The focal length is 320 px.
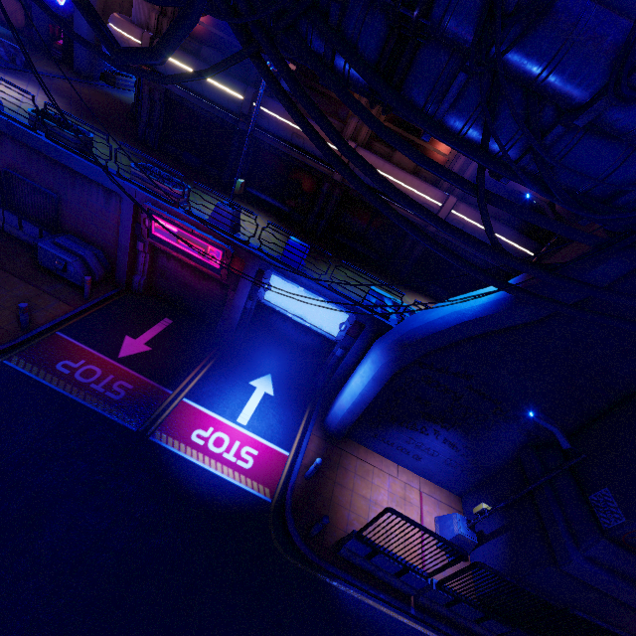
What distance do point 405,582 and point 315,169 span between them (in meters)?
16.7

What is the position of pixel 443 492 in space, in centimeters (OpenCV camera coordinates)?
(511, 709, 1292)

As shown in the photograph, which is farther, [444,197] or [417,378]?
[444,197]

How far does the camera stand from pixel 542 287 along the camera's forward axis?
8391 mm

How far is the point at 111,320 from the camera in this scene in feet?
42.2

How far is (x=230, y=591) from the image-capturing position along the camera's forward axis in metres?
7.99

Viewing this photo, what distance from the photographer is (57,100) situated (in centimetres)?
1641

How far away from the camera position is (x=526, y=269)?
17.2 ft

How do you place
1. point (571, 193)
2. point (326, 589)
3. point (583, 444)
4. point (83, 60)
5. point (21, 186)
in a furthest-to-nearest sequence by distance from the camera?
1. point (83, 60)
2. point (21, 186)
3. point (583, 444)
4. point (326, 589)
5. point (571, 193)

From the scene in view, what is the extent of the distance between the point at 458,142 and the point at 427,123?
1.79ft

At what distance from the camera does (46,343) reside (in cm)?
1098

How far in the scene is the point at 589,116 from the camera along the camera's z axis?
3.80 meters

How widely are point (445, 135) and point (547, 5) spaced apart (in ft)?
5.67

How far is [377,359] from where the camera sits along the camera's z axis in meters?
10.7

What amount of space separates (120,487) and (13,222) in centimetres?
1261

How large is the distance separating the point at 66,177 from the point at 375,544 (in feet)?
56.1

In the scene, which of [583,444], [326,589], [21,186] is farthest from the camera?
[21,186]

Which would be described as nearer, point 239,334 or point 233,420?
point 233,420

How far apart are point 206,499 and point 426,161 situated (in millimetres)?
10254

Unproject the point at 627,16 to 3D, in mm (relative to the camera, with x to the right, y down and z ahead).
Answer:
(3603, -3510, 3701)

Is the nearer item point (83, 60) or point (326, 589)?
point (326, 589)

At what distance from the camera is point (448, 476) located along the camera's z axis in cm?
1267

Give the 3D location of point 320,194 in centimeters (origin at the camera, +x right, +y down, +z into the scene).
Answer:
(13, -629, 1616)
